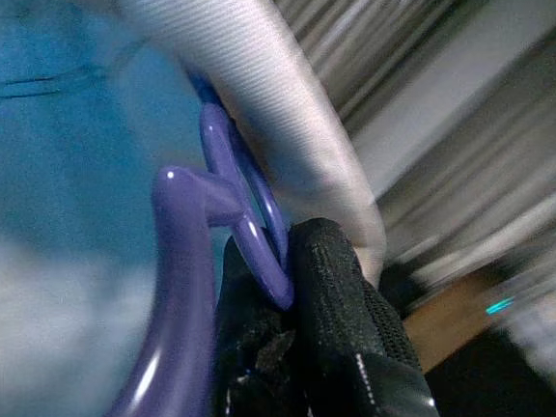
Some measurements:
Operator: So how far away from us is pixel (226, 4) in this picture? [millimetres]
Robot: 65 millimetres
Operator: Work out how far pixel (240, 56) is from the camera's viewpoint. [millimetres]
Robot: 69 millimetres
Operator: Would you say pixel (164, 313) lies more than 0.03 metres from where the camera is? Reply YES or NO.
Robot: YES
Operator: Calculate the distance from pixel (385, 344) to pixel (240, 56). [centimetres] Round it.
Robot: 5 centimetres
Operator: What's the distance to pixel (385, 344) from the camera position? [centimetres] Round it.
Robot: 6 centimetres
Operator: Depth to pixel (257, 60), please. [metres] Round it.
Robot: 0.07 metres
